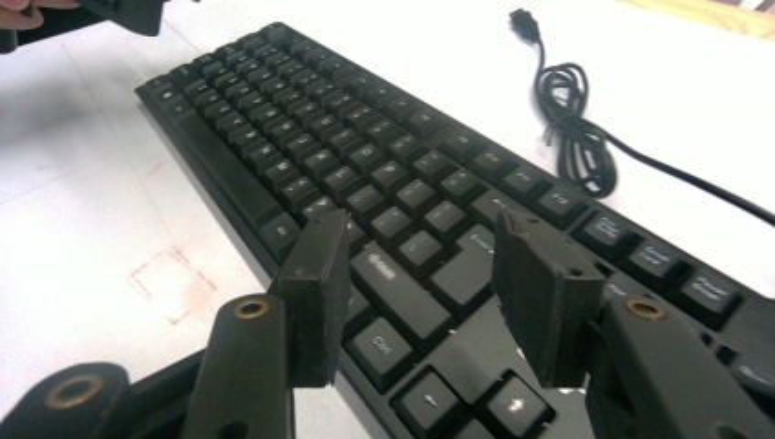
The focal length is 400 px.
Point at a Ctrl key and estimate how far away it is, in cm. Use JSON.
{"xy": [377, 348], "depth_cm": 13.9}
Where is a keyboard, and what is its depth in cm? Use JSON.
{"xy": [306, 139], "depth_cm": 21.7}
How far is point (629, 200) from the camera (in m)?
0.196
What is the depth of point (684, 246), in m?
0.177
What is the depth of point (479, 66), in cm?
28.9
